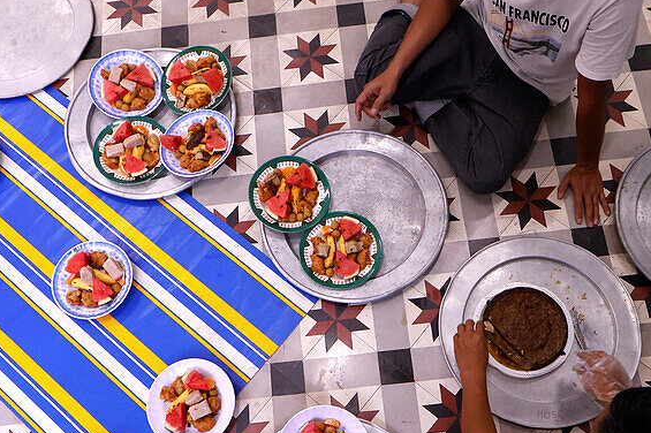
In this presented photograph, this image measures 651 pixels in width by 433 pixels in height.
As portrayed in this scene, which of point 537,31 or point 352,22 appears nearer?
point 537,31

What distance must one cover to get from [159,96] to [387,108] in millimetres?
1086

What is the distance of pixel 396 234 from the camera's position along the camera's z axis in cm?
303

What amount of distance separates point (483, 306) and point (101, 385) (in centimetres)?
167

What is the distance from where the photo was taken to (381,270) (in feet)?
9.69

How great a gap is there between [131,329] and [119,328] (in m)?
0.06

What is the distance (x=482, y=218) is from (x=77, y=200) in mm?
1894

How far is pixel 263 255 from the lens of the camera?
10.1ft

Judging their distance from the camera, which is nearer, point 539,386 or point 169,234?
point 539,386

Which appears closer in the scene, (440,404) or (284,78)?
(440,404)

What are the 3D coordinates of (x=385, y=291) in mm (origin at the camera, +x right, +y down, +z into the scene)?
(256, 329, 2887)

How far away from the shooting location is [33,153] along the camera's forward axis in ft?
11.1

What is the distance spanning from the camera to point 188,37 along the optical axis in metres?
3.61

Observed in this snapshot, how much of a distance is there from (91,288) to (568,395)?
2034 mm

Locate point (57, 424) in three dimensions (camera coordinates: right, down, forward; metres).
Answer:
(-1.16, 0.90, 2.82)

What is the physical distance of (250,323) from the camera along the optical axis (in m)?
2.95

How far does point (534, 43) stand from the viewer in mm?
2638

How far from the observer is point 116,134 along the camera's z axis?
3.21m

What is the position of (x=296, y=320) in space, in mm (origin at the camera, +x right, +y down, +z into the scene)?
(-127, 463, 2945)

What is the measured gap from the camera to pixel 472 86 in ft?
9.75

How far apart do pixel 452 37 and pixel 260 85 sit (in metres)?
1.00
